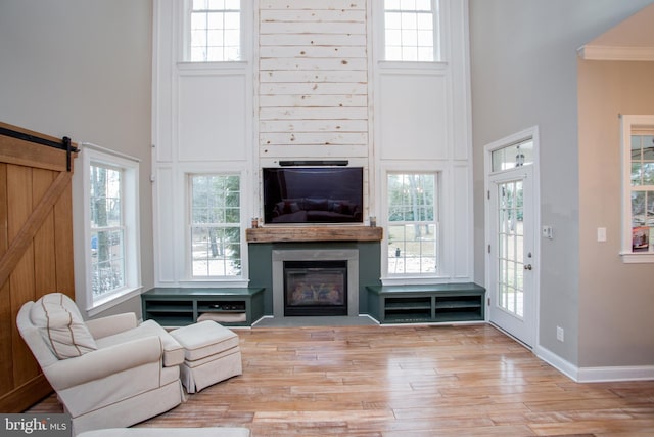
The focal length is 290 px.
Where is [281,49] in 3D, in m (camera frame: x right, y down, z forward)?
(-0.65, -2.41, 4.20)

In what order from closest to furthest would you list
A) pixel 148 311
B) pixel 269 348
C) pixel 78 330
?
pixel 78 330, pixel 269 348, pixel 148 311

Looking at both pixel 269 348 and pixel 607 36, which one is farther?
pixel 269 348

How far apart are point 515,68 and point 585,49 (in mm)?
889

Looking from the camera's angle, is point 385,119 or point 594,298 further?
point 385,119

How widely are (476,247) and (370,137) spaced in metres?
2.18

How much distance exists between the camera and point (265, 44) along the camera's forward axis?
4.19 m

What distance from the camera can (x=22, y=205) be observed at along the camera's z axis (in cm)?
233

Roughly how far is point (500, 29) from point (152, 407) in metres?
5.23

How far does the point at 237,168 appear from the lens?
419 cm

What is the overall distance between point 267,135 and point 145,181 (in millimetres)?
1778

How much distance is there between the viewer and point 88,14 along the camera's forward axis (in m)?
3.08

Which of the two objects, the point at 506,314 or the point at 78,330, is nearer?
the point at 78,330

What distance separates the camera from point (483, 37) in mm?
3973

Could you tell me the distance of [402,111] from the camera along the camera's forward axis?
426 cm

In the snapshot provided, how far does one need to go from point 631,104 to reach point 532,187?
97 centimetres

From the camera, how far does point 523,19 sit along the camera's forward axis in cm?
317

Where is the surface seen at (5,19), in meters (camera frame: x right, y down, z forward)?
(-2.48, -1.53, 2.27)

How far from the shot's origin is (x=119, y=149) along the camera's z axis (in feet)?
11.6

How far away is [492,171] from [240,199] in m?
3.44

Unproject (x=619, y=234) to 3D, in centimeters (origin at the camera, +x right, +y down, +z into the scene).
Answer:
(253, 14, 253)

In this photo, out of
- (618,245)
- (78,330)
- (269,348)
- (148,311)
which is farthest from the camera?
(148,311)

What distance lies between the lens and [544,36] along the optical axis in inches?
114
